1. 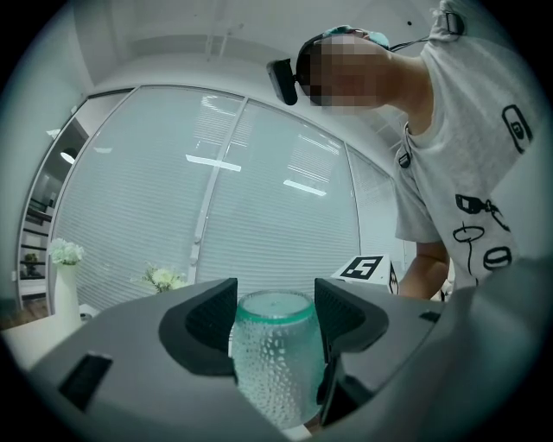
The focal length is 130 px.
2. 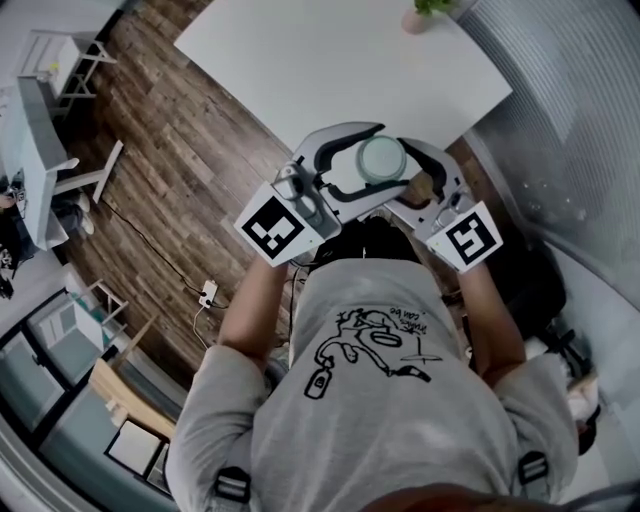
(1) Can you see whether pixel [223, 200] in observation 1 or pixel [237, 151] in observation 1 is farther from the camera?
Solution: pixel [237, 151] in observation 1
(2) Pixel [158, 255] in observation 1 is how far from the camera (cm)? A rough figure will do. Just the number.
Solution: 45
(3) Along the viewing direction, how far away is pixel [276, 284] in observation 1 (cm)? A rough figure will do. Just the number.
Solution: 62
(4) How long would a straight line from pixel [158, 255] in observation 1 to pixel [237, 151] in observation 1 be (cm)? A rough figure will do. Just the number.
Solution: 69
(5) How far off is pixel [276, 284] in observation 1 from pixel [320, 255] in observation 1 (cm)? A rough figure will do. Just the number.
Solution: 32
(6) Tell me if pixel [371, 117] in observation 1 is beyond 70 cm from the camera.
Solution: Yep
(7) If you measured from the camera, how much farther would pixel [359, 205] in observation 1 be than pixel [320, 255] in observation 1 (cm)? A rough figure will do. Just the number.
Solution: 29
